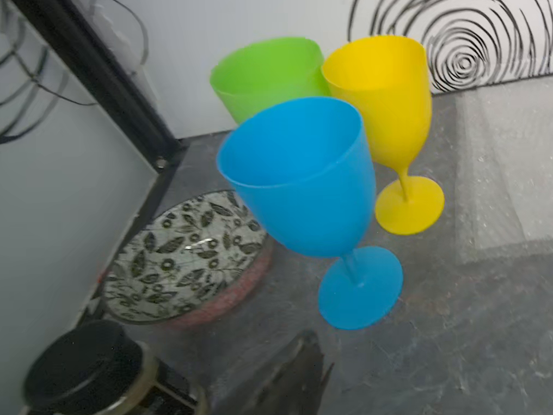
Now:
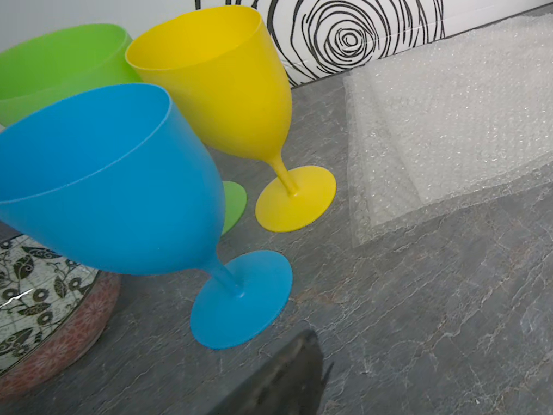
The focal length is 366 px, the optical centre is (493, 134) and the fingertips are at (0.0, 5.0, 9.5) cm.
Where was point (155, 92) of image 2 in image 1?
[350, 111]
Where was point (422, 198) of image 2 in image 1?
[524, 233]
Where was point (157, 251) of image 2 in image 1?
[326, 240]
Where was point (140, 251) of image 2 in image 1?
[316, 238]
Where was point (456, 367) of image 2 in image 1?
[546, 410]
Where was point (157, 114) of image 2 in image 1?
[351, 132]
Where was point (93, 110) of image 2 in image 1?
[299, 115]
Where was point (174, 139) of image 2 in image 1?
[360, 156]
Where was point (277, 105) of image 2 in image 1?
[420, 127]
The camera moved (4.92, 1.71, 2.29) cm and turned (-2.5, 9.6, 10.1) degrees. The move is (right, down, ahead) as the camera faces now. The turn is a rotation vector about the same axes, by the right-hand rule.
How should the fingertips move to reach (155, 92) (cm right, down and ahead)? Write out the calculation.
Same point in image 1: (350, 111)
Lens distortion: small
With the camera's turn undone = (350, 111) rotated by (2.5, -9.6, -10.1) degrees = (270, 126)
Disparity in x = 270 − 155 = 115 px
Pixels from centre = 270 − 493 = -223 px
Depth = (focal length × move right − pixels from centre × move ahead) ÷ disparity = (366 × 4.92 − (-223) × 2.29) ÷ 115 = (1800.72 − (-510.67)) ÷ 115 = 2311.39 ÷ 115 = 20.1 cm
Right of the camera = (x − centre x) × depth ÷ focal length = (155 − 493) × 20.1 ÷ 366 = -18.6 cm
Down from the camera = (y − centre y) × depth ÷ focal length = (92 − 134) × 20.1 ÷ 366 = -2.3 cm
From the fingertips = (right, down, depth) − fingertips = (-18.6, -2.3, 20.1) − (0.0, 5.0, 9.5) = (-18.6, -7.3, 10.6) cm
Between the fingers? no
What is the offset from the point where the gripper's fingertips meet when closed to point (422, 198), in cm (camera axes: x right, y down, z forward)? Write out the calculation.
Same point in image 1: (524, 233)
Lens distortion: small
With the camera's turn undone = (524, 233) rotated by (2.5, -9.6, -10.1) degrees = (478, 214)
Disparity in x = 478 − 422 = 56 px
Pixels from centre = 478 − 493 = -15 px
Depth = (focal length × move right − pixels from centre × move ahead) ÷ disparity = (366 × 4.92 − (-15) × 2.29) ÷ 56 = (1800.72 − (-34.35)) ÷ 56 = 1835.07 ÷ 56 = 32.8 cm
Right of the camera ≈ -6.3 cm
Down from the camera ≈ 5.4 cm
From the fingertips = (right, down, depth) − fingertips = (-6.3, 5.4, 32.8) − (0.0, 5.0, 9.5) = (-6.3, 0.4, 23.3) cm
Between the fingers? no
